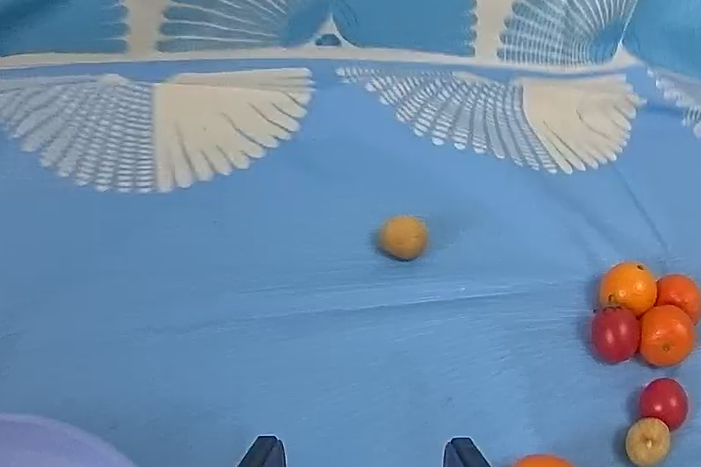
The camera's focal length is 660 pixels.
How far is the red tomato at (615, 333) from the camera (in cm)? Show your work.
True size ≈ 3.3 cm
Opposite edges: (615, 307), (615, 363)
Size in the image = 363 - 307 = 56 px
Depth = focal length * true size / size in the image = 660 * 3.3 / 56 = 38.9 cm
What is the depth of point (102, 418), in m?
0.31
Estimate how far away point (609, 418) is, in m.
0.35
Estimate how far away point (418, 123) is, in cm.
48.2
